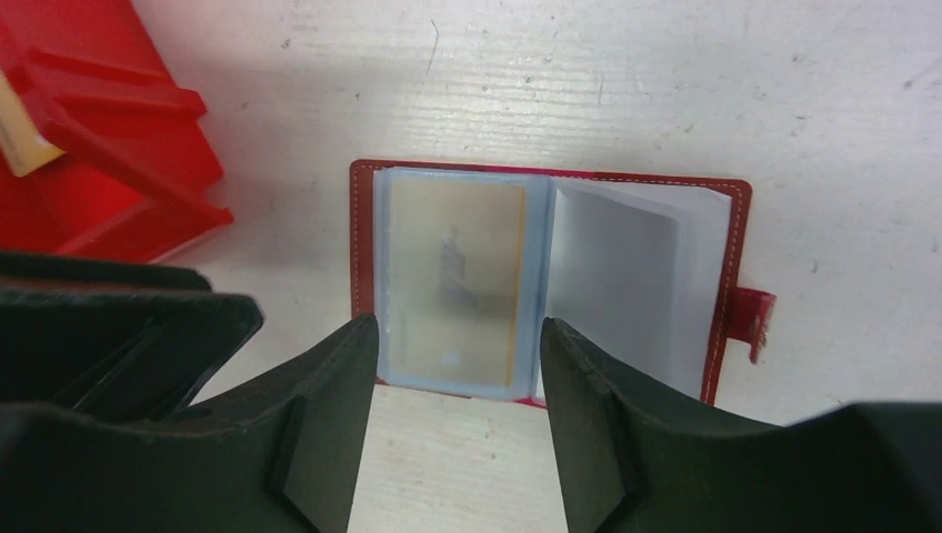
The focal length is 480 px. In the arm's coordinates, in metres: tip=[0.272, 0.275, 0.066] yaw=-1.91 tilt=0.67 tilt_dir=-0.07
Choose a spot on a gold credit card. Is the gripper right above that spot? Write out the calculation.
Gold credit card: pixel (28, 149)
Where the gripper would land: (488, 276)
Error right in the picture ~ -0.219 m
Error up in the picture ~ 0.054 m
Picture right, in the arm's axes = (cos(yaw), sin(yaw)) = (cos(-1.91), sin(-1.91)) = (-0.333, -0.943)
Picture up, in the arm's axes = (-sin(yaw), cos(yaw)) = (0.943, -0.333)
Move = error right * picture right + error up * picture up = -0.219 * (-0.333, -0.943) + 0.054 * (0.943, -0.333) = (0.124, 0.189) m
Goal = tip + move = (0.272, 0.275) + (0.124, 0.189) = (0.396, 0.464) m
Length of the move = sqrt(0.124**2 + 0.189**2) = 0.226 m
Lined up (within 0.02 m)? 0.226 >= 0.02, so no
